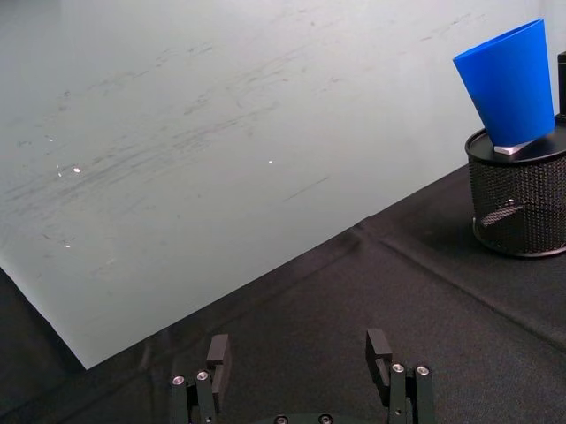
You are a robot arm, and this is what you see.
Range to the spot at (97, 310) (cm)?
67.3 centimeters
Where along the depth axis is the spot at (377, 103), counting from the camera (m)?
0.747 meters
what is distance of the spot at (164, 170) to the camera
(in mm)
641 millimeters
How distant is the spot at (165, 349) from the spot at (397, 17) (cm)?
73.2 centimeters
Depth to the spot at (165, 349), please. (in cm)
38.0 centimeters
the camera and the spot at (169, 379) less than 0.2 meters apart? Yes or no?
no
